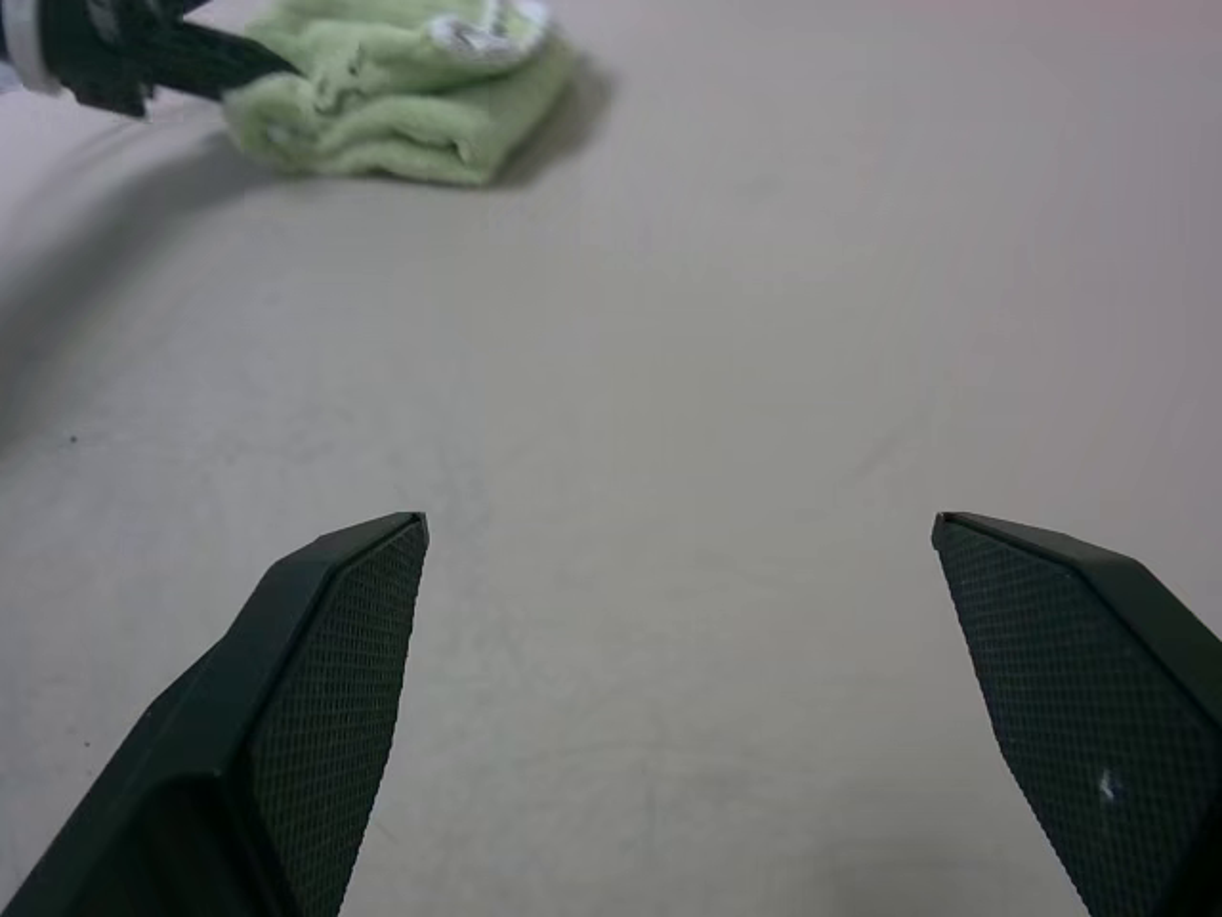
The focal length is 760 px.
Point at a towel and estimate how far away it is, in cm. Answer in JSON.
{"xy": [394, 96], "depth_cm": 33.6}
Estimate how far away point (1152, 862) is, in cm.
6.3
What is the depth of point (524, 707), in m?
0.184
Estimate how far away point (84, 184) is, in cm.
39.9
